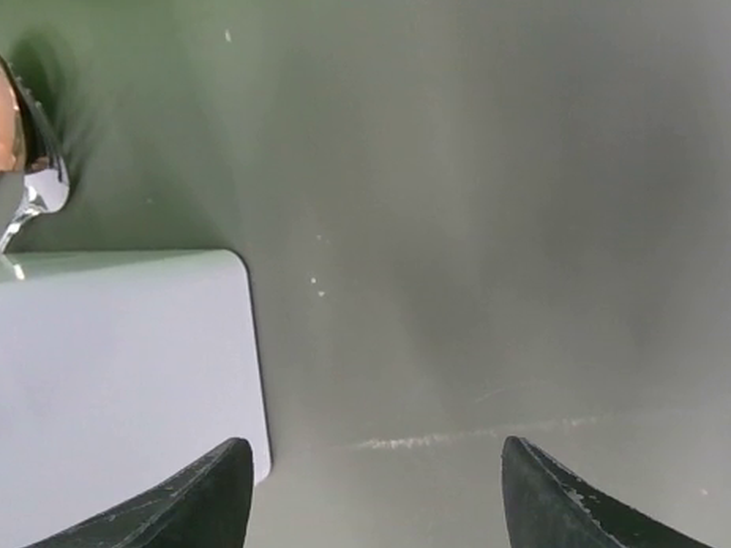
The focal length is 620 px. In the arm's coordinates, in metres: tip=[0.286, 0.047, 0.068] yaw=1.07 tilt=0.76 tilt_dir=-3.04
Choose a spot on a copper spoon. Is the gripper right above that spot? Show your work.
Copper spoon: pixel (3, 100)
Where the gripper would land: (462, 389)
Gap right in the picture ≈ -0.192 m
Gap up in the picture ≈ 0.095 m
Picture right, in the arm's axes = (cos(yaw), sin(yaw)) = (cos(1.07), sin(1.07)) = (0.480, 0.877)
Picture up, in the arm's axes = (-sin(yaw), cos(yaw)) = (-0.877, 0.480)
Move = gap right × picture right + gap up × picture up = -0.192 × (0.480, 0.877) + 0.095 × (-0.877, 0.480) = (-0.175, -0.123) m
New position = tip + move = (0.286, 0.047) + (-0.175, -0.123) = (0.111, -0.076) m
Length of the move = √((-0.175)² + (-0.123)²) = 0.214 m
Lined up (within 0.02 m)? 0.214 ≥ 0.02, so no
